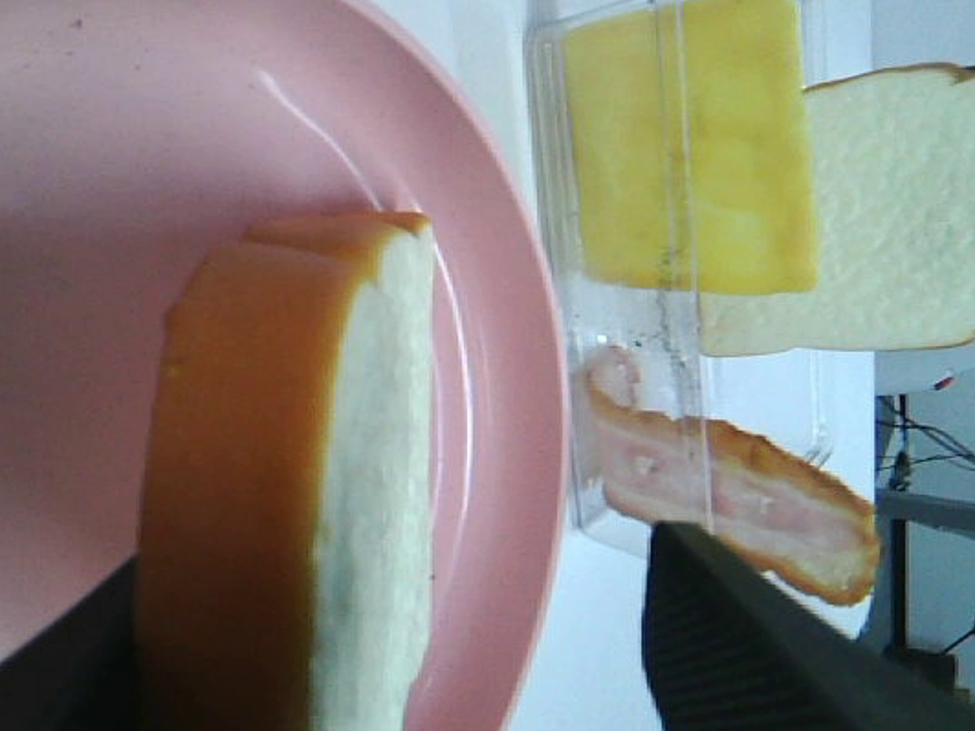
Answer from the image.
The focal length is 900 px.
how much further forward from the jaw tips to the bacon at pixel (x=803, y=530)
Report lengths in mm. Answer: 120 millimeters.
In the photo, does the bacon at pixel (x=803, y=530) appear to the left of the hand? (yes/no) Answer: No.
